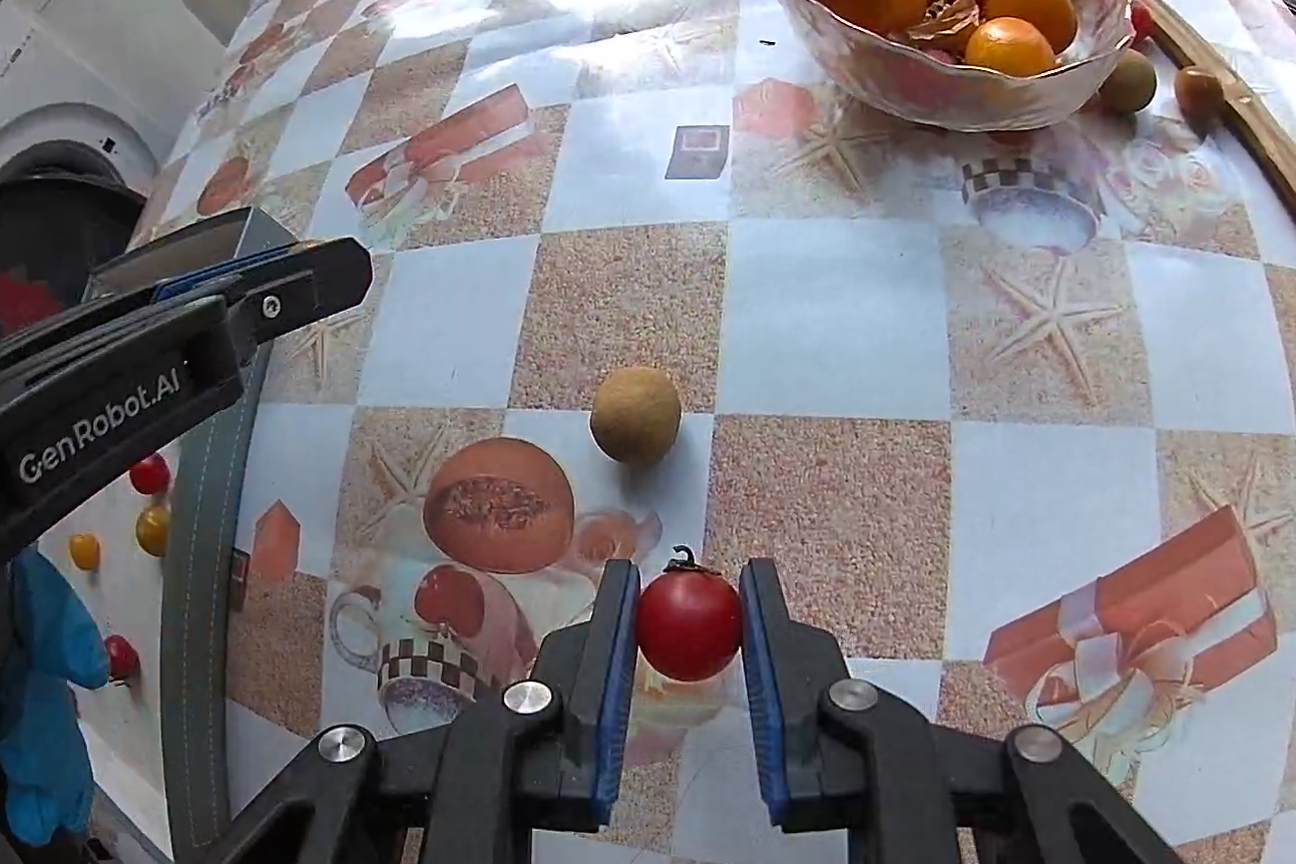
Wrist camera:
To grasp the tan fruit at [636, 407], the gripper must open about 1 in.
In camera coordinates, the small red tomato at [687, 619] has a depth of 4 in.
